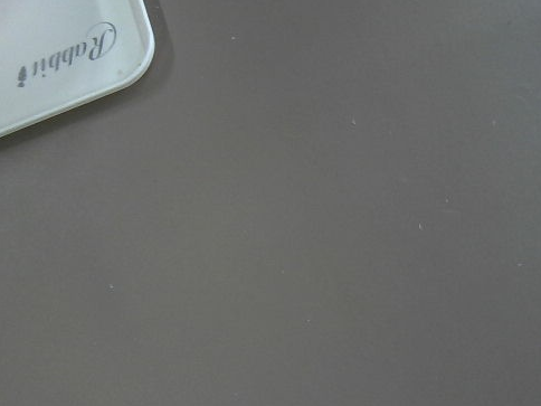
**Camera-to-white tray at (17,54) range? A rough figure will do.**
Roughly 42cm from the viewpoint.

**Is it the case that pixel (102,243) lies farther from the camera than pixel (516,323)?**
yes

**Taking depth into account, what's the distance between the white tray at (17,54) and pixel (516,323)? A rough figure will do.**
41cm or so.

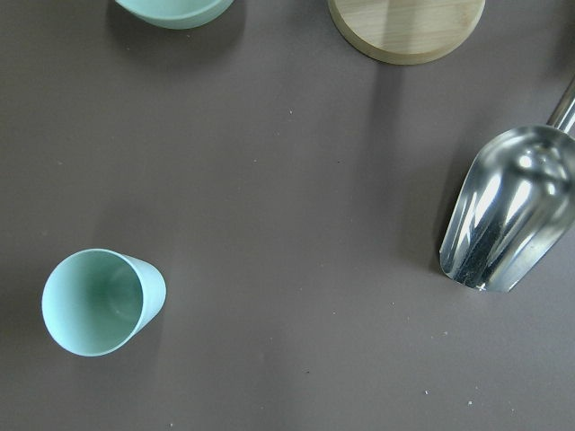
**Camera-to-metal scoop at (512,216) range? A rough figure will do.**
Roughly 35cm from the viewpoint.

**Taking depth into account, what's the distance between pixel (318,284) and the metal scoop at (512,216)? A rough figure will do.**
18cm or so.

